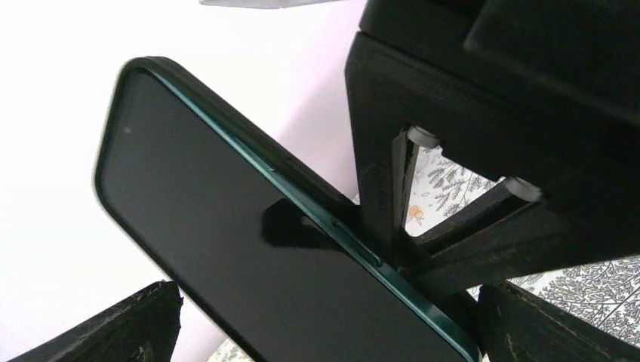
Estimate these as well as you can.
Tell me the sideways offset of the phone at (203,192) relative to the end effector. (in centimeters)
left by 4.2 centimeters
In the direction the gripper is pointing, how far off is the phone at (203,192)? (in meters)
0.027 meters
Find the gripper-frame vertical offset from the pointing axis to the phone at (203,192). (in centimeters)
up by 2.0 centimeters
